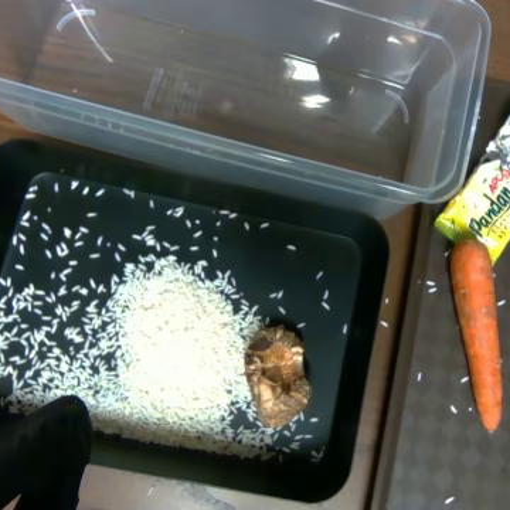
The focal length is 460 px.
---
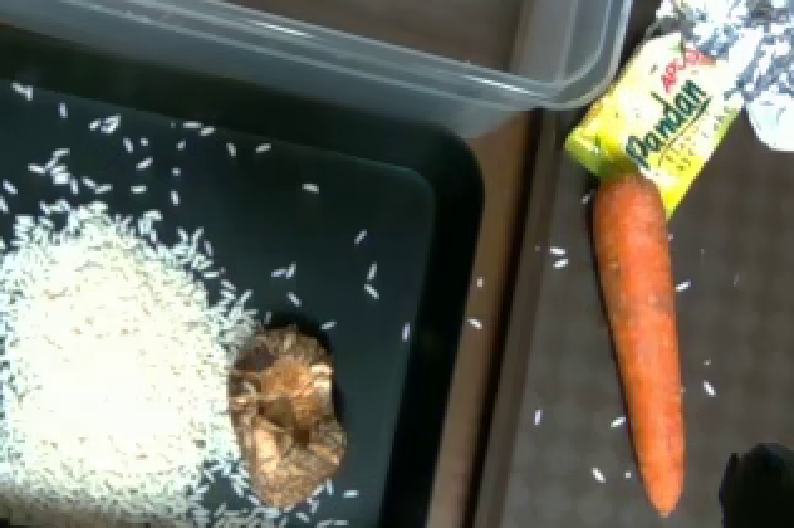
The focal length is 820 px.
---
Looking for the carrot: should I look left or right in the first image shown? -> Right.
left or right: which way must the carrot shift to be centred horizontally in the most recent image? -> Left.
